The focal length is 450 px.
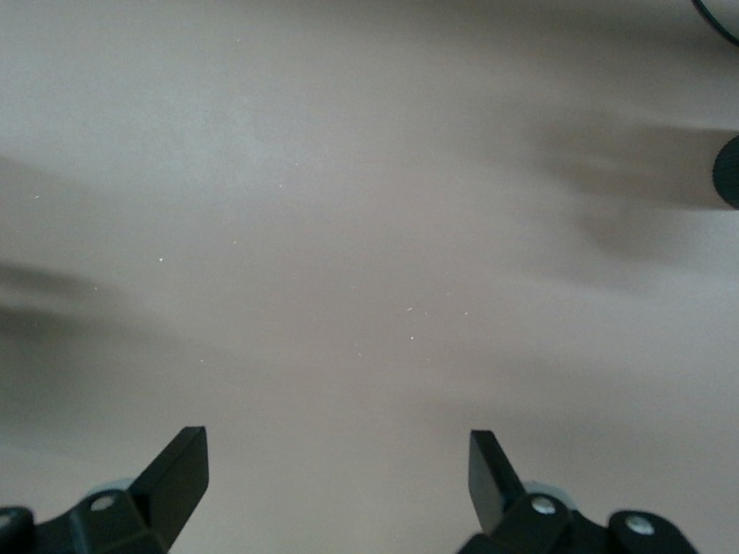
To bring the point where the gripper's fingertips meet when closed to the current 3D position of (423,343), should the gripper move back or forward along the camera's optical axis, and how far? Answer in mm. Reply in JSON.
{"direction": "forward", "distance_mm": 431}

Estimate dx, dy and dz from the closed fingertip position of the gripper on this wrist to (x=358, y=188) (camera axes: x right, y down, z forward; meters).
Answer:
(-0.007, -0.176, 0.415)

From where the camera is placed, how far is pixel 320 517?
0.63 metres

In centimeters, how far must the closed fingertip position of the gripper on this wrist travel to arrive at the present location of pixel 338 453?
49.1

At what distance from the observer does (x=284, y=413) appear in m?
0.62

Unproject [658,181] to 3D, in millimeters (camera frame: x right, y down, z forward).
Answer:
(359, -122, 555)

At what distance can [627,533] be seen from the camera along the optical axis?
9.3 centimetres

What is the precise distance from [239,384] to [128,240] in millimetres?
248

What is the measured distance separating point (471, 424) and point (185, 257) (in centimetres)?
44.8

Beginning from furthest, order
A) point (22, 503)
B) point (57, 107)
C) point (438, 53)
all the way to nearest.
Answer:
point (22, 503) → point (57, 107) → point (438, 53)

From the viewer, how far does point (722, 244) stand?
559 mm

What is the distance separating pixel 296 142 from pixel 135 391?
41.4cm

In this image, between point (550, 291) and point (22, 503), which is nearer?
point (550, 291)

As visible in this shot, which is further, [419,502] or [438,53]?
[419,502]

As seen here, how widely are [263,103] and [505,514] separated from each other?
0.57 m

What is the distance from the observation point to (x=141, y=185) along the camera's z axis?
59.6 cm

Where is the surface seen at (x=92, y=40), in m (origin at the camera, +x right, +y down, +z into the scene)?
(-0.366, -0.312, 0.580)

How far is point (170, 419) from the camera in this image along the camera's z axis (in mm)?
628

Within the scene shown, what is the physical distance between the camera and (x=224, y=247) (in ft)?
1.96

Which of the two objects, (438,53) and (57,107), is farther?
(57,107)

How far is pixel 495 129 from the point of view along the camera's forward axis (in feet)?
1.84

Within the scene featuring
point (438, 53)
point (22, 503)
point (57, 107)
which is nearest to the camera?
point (438, 53)

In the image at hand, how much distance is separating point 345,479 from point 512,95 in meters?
0.56

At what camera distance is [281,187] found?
1.918 ft

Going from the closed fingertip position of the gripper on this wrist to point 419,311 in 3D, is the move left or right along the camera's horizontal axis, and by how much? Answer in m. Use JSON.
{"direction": "right", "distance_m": 0.073}

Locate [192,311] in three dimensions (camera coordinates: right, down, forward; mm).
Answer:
(-246, 44, 610)

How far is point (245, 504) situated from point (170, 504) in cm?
59.1
